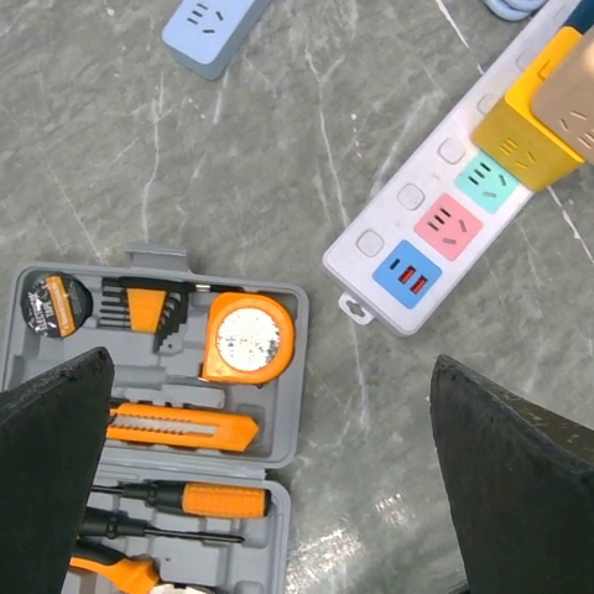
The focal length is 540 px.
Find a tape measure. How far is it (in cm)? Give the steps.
Pixel: (249, 353)
Edge pixels: (245, 383), (255, 293)
Apparent span = sqrt((255 - 245)^2 + (383 - 293)^2) = 91 px
True span ≈ 5.9 cm
Distance from the camera = focal length * true span / apparent span = 540 * 5.9 / 91 = 35.0 cm
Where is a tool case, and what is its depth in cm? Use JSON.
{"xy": [241, 568], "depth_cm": 34.9}
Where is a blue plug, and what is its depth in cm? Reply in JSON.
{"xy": [208, 25], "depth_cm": 37.6}
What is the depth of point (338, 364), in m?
0.37
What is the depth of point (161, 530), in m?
0.35
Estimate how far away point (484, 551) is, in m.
0.11
